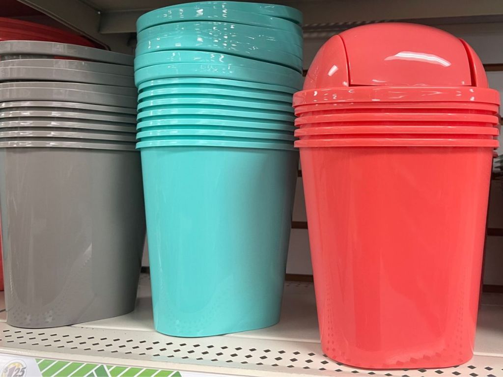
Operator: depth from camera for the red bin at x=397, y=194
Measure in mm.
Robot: around 814 mm
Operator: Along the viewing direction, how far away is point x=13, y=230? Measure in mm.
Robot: around 981 mm
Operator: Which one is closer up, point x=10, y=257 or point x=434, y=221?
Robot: point x=434, y=221
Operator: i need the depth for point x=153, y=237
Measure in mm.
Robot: around 953 mm
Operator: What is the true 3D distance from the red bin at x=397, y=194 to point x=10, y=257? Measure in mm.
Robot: around 480 mm
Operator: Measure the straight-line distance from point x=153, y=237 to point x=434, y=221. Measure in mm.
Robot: around 329 mm
